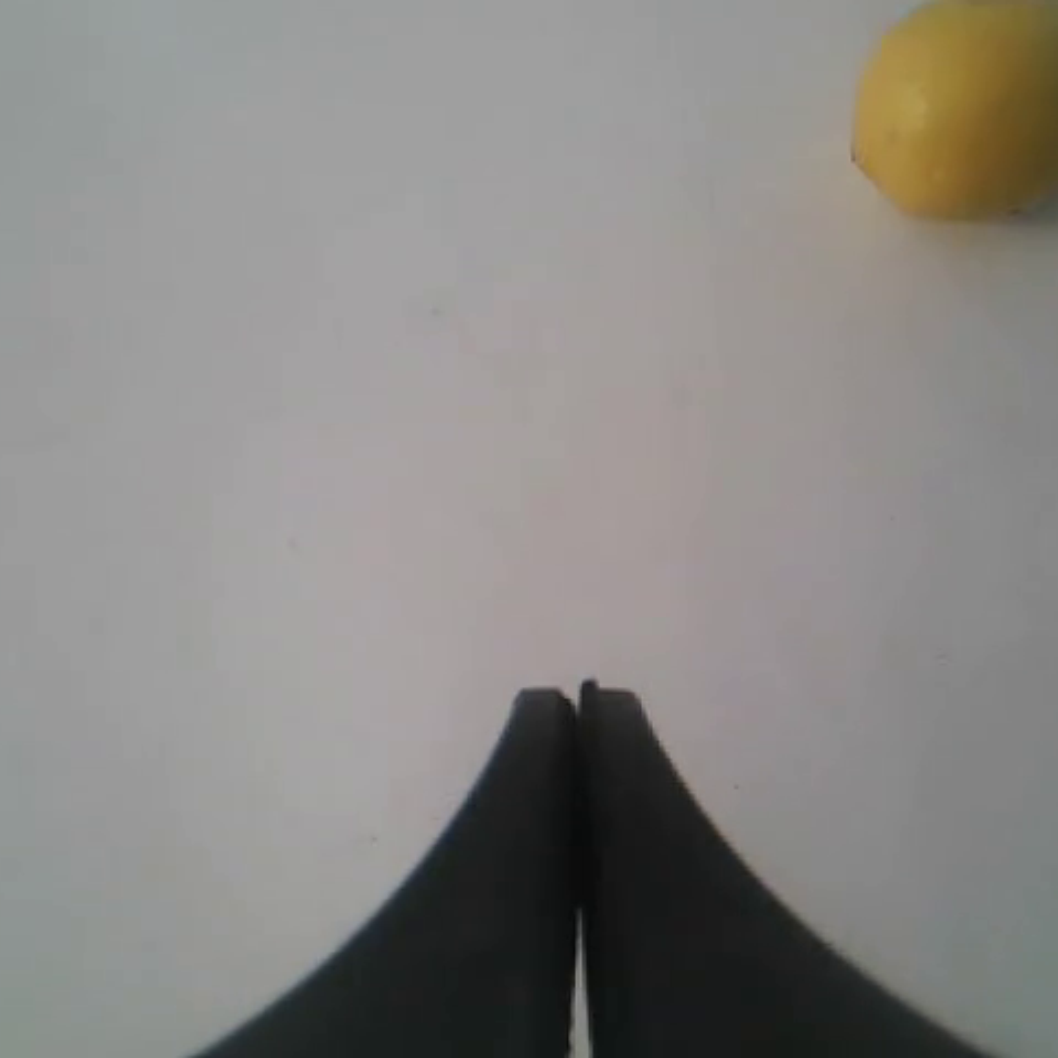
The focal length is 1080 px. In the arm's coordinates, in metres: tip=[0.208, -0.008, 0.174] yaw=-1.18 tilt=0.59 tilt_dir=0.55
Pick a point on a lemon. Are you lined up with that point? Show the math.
Lemon: pixel (988, 98)
Where the gripper would land: (632, 746)
Offset right in the picture ~ 0.086 m
Offset up in the picture ~ 0.149 m
Picture right, in the arm's axes = (cos(yaw), sin(yaw)) = (cos(-1.18), sin(-1.18)) = (0.381, -0.925)
Picture up, in the arm's axes = (-sin(yaw), cos(yaw)) = (0.925, 0.381)
Move = offset right * picture right + offset up * picture up = 0.086 * (0.381, -0.925) + 0.149 * (0.925, 0.381) = (0.171, -0.023) m
New position = tip + move = (0.208, -0.008) + (0.171, -0.023) = (0.379, -0.031) m
Length of the move = sqrt(0.171**2 + (-0.023)**2) = 0.173 m
Lined up (within 0.02 m)? 0.173 >= 0.02, so no
